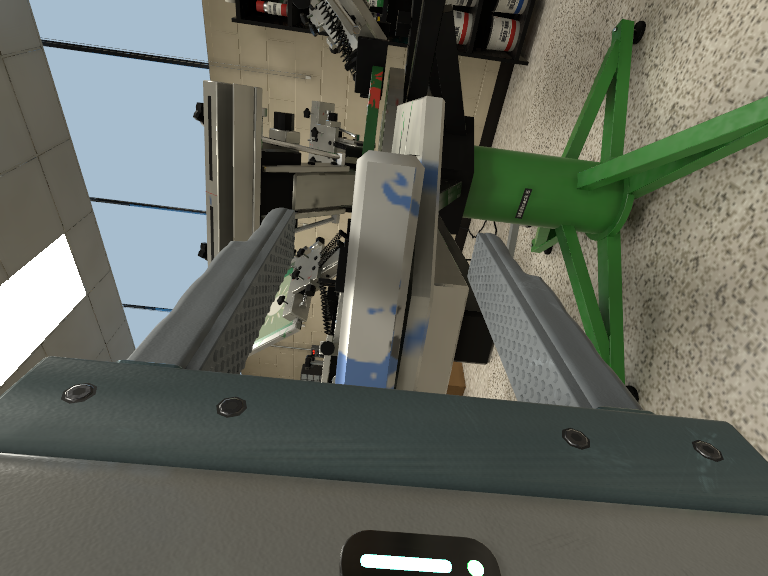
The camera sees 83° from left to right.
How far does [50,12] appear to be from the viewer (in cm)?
311.2

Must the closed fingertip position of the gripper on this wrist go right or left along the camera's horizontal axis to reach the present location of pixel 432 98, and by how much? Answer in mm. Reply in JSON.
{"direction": "right", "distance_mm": 30}

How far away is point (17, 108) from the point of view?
9.096ft

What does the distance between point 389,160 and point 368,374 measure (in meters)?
0.108

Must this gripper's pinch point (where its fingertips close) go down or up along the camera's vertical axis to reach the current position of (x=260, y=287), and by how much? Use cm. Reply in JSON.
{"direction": "down", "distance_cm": 2.1}

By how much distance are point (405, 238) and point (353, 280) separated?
1.29 inches

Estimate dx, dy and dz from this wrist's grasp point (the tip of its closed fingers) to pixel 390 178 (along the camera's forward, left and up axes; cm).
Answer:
(-0.8, -0.3, 3.0)

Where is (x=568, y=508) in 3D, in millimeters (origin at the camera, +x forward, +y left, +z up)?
(61, -26, -31)

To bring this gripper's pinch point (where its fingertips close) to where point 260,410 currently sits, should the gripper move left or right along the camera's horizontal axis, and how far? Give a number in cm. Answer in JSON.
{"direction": "left", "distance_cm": 2.1}

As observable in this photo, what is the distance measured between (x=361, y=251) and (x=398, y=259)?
0.060 ft

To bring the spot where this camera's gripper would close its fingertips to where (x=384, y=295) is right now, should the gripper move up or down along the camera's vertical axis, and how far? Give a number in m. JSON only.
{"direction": "down", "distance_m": 0.025}

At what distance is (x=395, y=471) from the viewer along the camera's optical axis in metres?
0.064

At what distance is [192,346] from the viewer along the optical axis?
3.93 inches

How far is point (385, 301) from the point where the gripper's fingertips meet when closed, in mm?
29

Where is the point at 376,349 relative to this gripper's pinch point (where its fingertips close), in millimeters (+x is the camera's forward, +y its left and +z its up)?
(16, 4, -53)

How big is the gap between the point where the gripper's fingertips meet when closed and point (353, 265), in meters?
0.019

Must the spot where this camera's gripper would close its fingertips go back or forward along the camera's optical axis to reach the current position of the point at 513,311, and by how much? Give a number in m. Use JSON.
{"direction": "back", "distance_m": 0.061}

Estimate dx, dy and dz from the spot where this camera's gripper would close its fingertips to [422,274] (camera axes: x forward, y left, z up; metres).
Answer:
(0.025, -0.020, -0.014)

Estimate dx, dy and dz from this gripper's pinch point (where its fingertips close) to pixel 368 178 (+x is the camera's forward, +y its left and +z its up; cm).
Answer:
(-0.8, 0.7, 3.0)

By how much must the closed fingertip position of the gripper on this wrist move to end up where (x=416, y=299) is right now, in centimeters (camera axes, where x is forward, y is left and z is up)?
(2.2, -1.7, -2.7)
